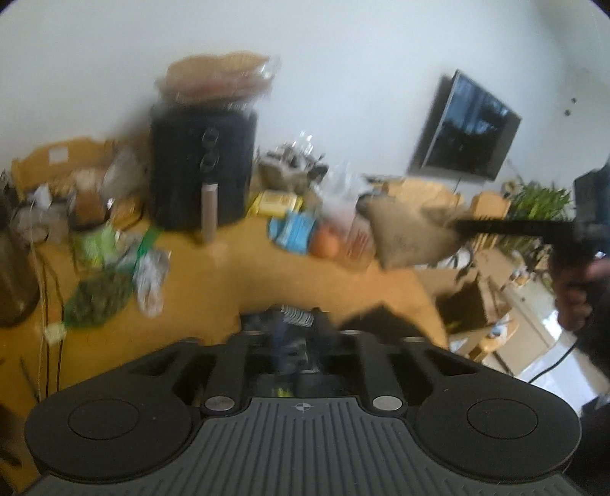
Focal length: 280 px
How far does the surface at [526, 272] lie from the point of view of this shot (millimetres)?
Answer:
1422 millimetres
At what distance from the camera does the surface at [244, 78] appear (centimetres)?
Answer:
44.2 centimetres
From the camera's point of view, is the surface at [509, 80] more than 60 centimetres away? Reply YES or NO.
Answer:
YES
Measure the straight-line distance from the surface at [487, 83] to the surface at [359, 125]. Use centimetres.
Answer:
93.9 centimetres
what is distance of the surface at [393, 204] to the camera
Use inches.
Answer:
11.5 inches
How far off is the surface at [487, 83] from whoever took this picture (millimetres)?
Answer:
1149 millimetres
